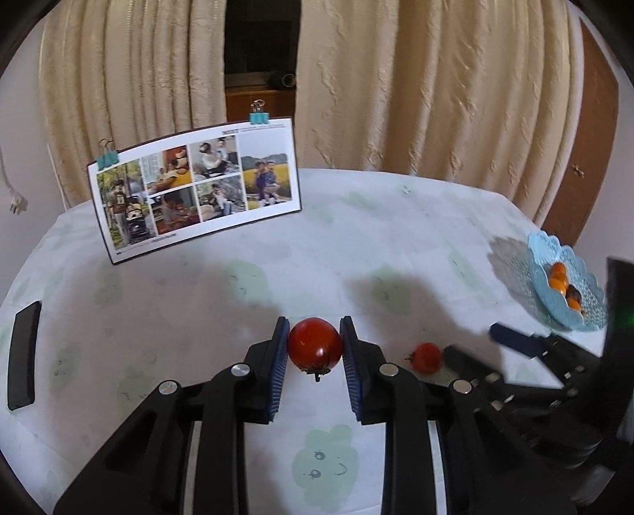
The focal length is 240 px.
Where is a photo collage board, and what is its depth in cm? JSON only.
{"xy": [174, 188], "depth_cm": 26.5}
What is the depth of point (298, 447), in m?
0.135
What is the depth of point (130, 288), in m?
0.228
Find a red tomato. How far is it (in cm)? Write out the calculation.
Position in the image: (316, 346)
Opposite edges: (295, 365), (333, 327)
Span in pixels = √((333 - 295)² + (365 - 327)²) = 54 px
Actual span ≈ 2.5 cm
Distance = focal length · actual span / span in pixels = 240 · 2.5 / 54 = 11.1 cm
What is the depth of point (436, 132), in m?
0.616
